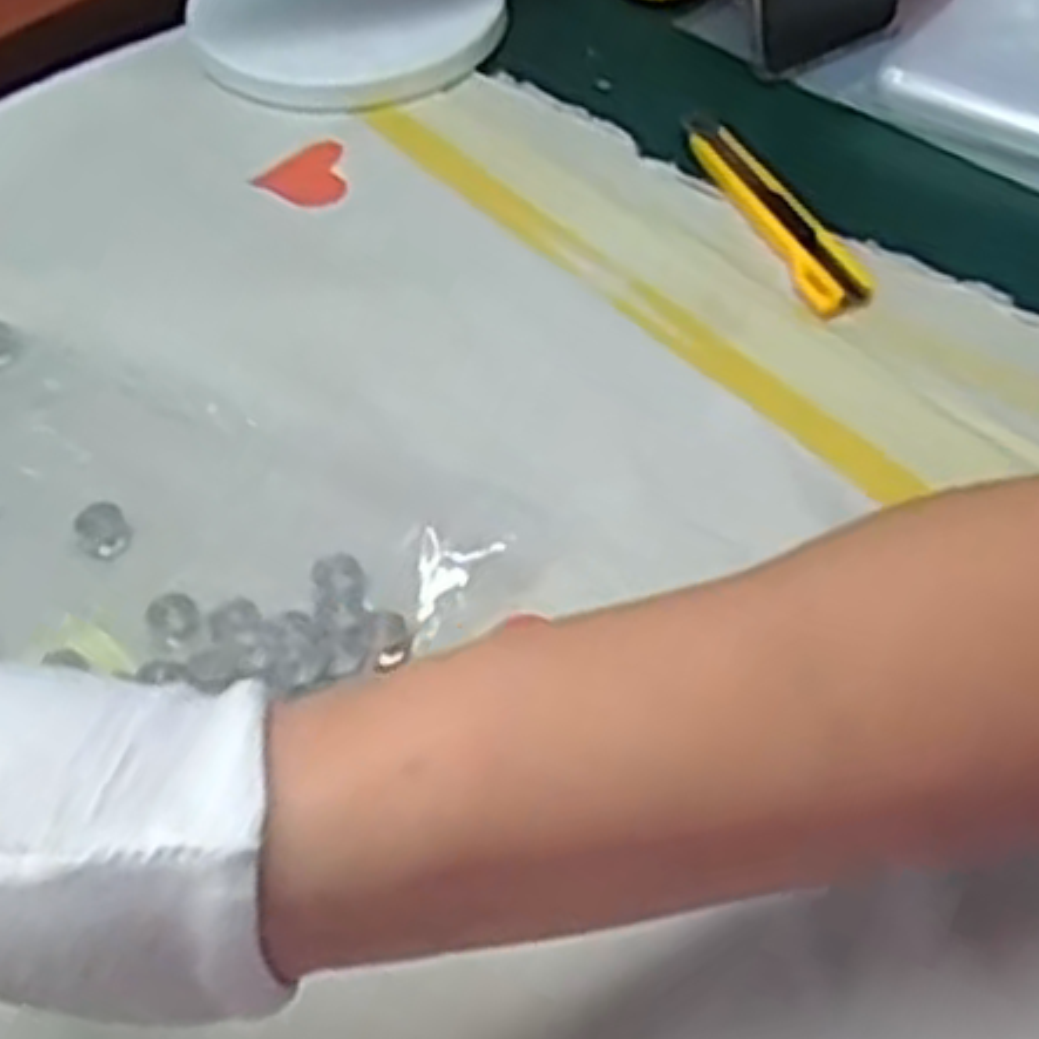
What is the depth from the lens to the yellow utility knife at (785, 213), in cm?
59.1
